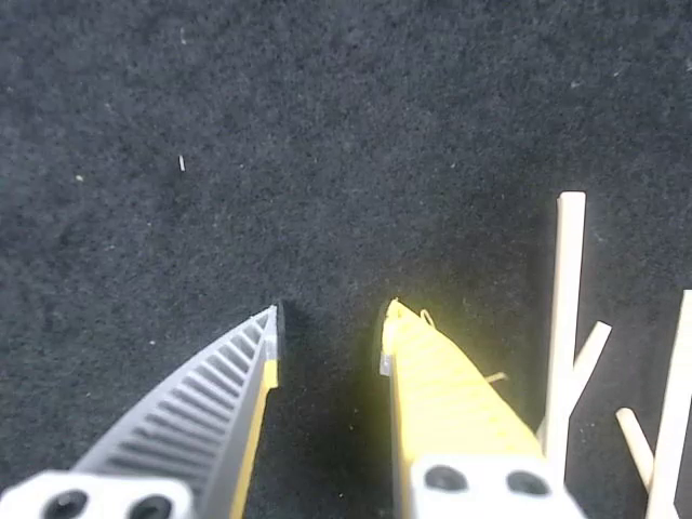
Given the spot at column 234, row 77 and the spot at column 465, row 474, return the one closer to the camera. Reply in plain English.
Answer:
The spot at column 465, row 474 is closer.
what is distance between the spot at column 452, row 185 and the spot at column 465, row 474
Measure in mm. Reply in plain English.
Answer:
70mm
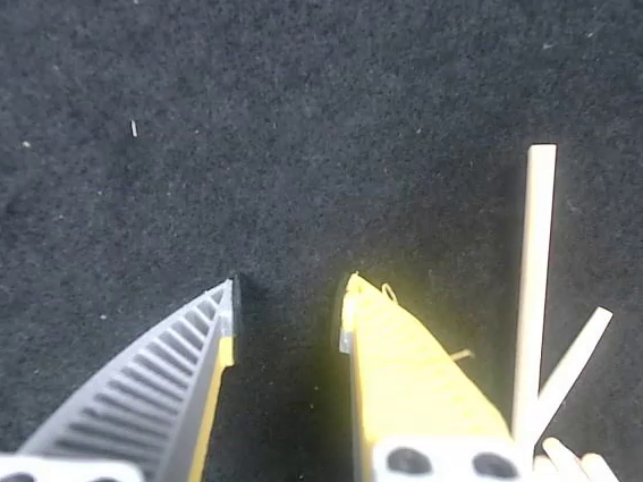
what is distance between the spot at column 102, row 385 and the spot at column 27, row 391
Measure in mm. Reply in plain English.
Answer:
65mm
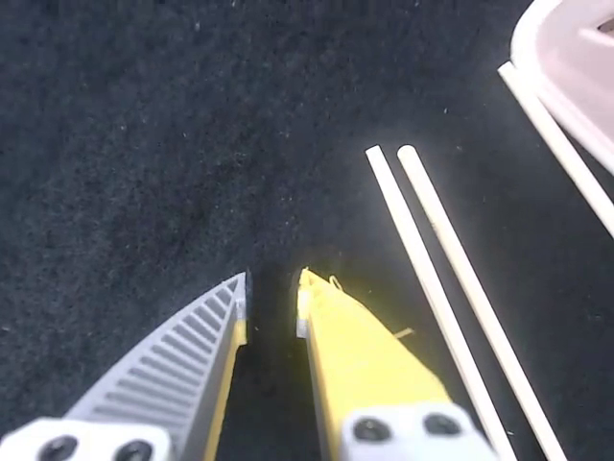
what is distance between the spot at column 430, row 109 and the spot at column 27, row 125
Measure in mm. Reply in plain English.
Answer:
123mm
